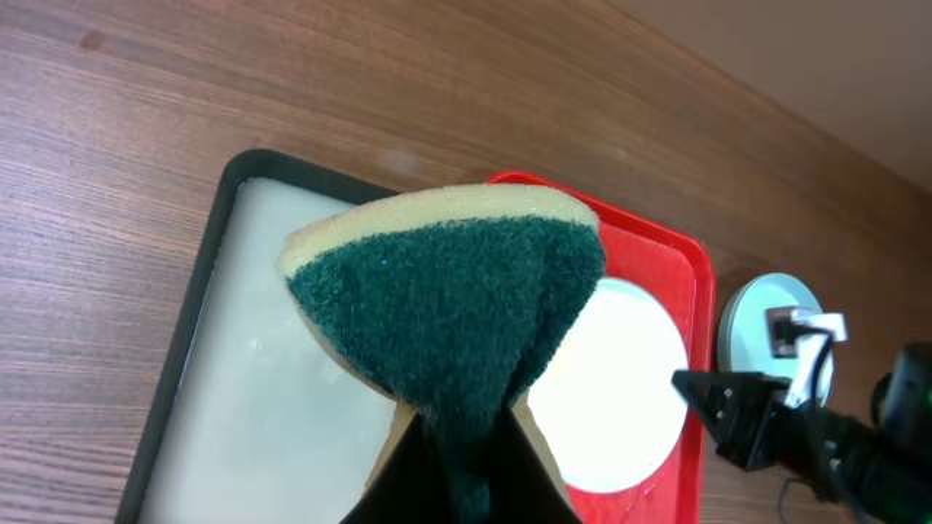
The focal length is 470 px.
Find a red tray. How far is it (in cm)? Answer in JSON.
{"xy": [658, 259], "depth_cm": 49.5}
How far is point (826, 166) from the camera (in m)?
0.66
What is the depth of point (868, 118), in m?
0.62
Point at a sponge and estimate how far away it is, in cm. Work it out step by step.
Pixel: (441, 278)
Opposite edges: (376, 387), (593, 215)
Size in the image = √((593 - 376)² + (387 - 215)²) = 277 px
Actual size ≈ 4.7 cm
Depth = focal length × actual size / size in the image = 470 × 4.7 / 277 = 8.0 cm
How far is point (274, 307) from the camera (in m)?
0.33
